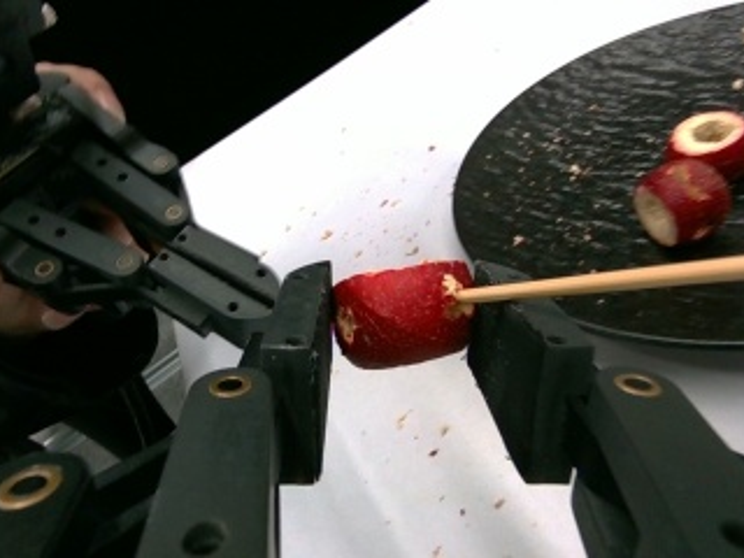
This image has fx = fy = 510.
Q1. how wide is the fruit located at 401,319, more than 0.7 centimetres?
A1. yes

